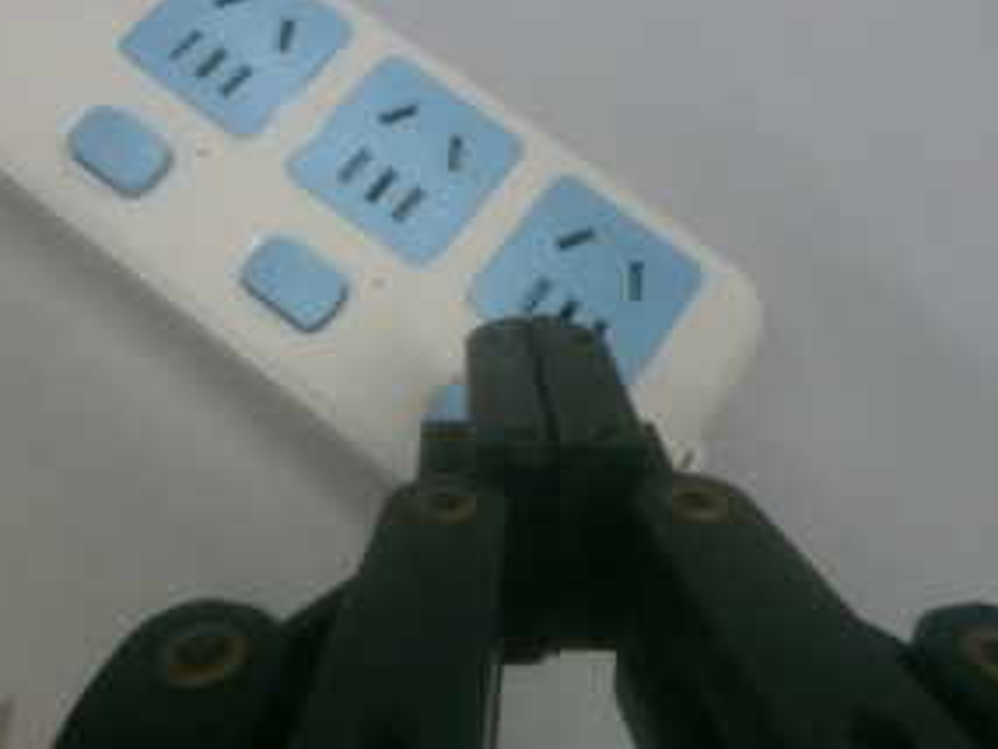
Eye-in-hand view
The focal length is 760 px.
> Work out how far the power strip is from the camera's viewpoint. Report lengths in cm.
14 centimetres.
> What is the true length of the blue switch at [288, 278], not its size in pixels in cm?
2 centimetres.
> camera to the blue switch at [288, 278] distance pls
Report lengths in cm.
14 centimetres.
